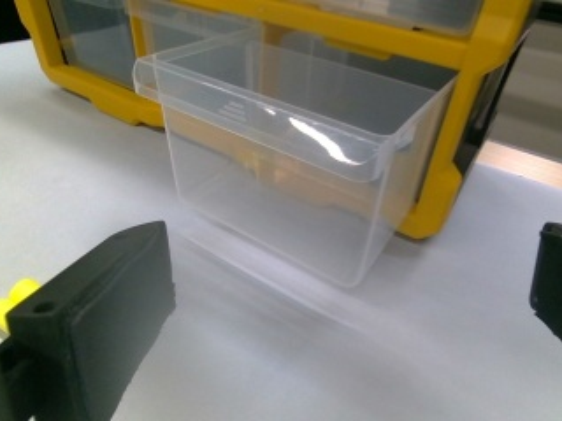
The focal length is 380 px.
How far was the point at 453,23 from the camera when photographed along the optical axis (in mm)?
168

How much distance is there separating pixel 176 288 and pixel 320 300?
7.4cm

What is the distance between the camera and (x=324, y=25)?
0.201m

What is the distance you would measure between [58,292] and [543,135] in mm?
1530

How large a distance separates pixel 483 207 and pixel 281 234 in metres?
0.171

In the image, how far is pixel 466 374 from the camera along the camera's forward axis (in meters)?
0.166

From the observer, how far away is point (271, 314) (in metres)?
0.191

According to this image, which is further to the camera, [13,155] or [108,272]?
[13,155]

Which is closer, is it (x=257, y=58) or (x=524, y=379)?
(x=524, y=379)

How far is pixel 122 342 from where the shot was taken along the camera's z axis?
72 millimetres

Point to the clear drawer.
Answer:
[297, 176]

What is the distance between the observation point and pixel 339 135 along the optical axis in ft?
0.413

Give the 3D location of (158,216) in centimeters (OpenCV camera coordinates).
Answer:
(-7.5, 0.4, 24.6)

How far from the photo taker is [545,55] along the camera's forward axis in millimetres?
1119

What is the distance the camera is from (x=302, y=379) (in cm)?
16.4

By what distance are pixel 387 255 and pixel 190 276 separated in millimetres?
113

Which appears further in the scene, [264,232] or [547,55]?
[547,55]

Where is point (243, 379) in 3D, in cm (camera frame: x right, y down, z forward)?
(-1.6, 7.2, 16.4)
